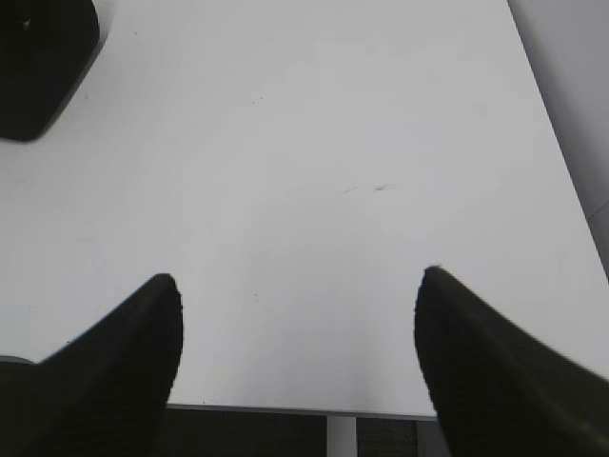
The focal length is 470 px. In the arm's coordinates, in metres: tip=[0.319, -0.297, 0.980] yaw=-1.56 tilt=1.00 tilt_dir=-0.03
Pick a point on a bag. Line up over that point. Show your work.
Bag: pixel (44, 63)
Going straight down, the gripper lands at: (277, 428)
Error right in the image ≈ -0.194 m
Error up in the image ≈ 0.270 m
Image right, in the arm's axes = (cos(yaw), sin(yaw)) = (cos(-1.56), sin(-1.56)) = (0.011, -1.000)
Image up, in the arm's axes = (-sin(yaw), cos(yaw)) = (1.000, 0.011)
Move = error right * image right + error up * image up = -0.194 * (0.011, -1.000) + 0.270 * (1.000, 0.011) = (0.268, 0.197) m
Goal = tip + move = (0.319, -0.297) + (0.268, 0.197) = (0.587, -0.100) m
Distance to move = sqrt(0.268^2 + 0.197^2) = 0.333 m
Lined up before the move (within 0.02 m)? 0.333 >= 0.02, so no
